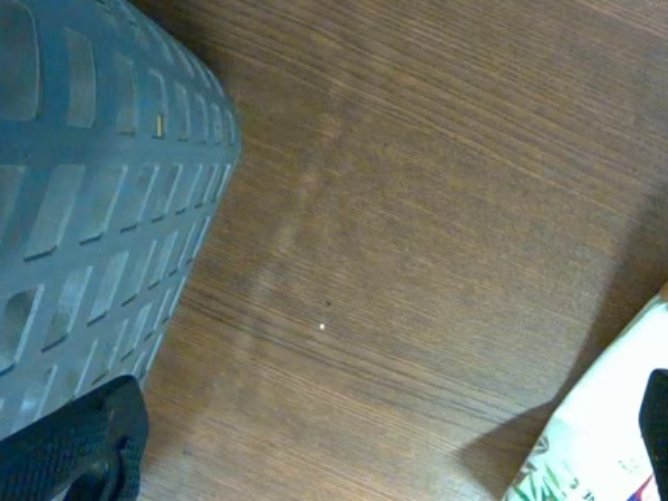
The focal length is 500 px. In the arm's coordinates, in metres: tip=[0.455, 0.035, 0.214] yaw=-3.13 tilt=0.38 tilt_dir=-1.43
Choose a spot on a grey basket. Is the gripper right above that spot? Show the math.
Grey basket: at (71, 152)
Spot straight below the gripper: (415, 250)
Offset right in the picture ≈ -0.083 m
Offset up in the picture ≈ 0.049 m
Picture right, in the arm's axes = (cos(yaw), sin(yaw)) = (cos(-3.13), sin(-3.13)) = (-1.000, -0.012)
Picture up, in the arm's axes = (-sin(yaw), cos(yaw)) = (0.012, -1.000)
Move = offset right × picture right + offset up × picture up = -0.083 × (-1.000, -0.012) + 0.049 × (0.012, -1.000) = (0.084, -0.048) m
New position = tip + move = (0.455, 0.035) + (0.084, -0.048) = (0.539, -0.013) m
Length of the move = √(0.084² + (-0.048)²) = 0.097 m
Lined up (within 0.02 m)? 0.097 ≥ 0.02, so no
